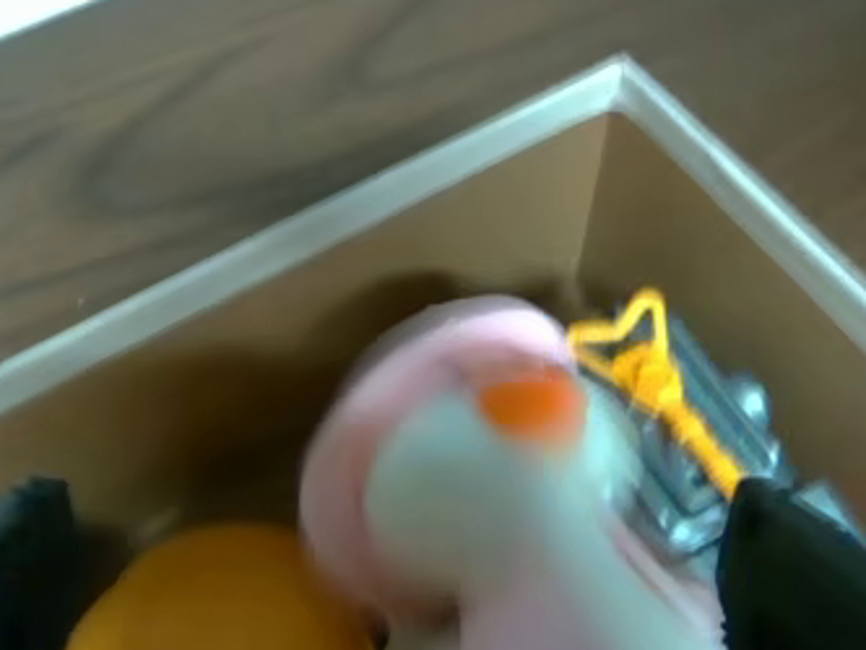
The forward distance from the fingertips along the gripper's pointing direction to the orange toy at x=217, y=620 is 49 mm.
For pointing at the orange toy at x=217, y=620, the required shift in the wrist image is down.
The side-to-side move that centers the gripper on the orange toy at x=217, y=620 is 34 mm left.
